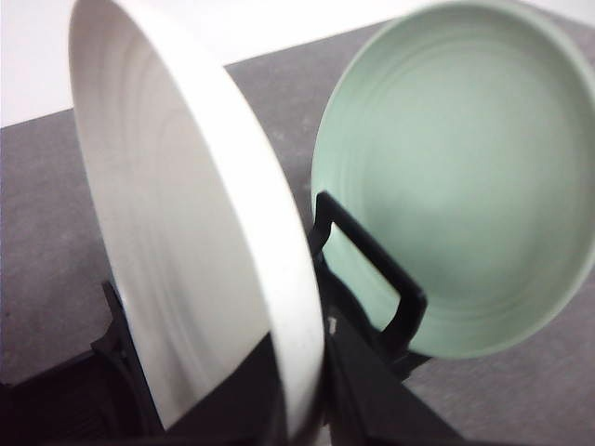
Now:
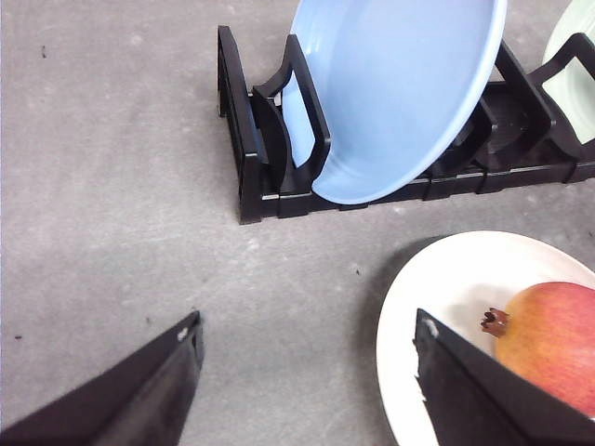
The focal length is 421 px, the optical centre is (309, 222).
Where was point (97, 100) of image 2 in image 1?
out of view
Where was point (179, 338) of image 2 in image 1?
on the gripper
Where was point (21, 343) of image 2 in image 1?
out of view
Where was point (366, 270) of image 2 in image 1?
out of view
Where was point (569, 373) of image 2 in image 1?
out of view
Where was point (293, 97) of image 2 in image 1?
out of view
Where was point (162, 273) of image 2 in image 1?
out of view
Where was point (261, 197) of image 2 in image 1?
out of view
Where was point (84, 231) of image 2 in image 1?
out of view
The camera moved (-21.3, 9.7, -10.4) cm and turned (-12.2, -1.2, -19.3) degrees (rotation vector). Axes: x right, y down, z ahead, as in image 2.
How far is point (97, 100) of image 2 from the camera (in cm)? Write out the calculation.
Match in image 1: out of view, so can't triangulate
Estimated depth ≈ 35.4 cm
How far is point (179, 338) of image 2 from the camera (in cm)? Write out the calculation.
Match in image 1: it moves with the camera, so can't triangulate
Estimated depth ≈ 10.6 cm
